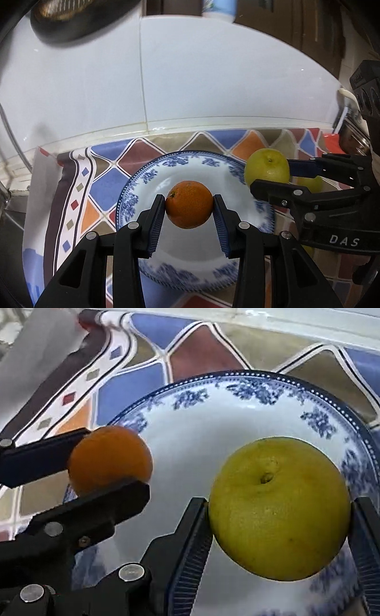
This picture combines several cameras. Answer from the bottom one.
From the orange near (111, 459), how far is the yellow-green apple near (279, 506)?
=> roughly 0.08 m
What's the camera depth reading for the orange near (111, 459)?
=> About 0.16 m.
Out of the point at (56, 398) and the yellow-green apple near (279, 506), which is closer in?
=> The yellow-green apple near (279, 506), by the look of it.
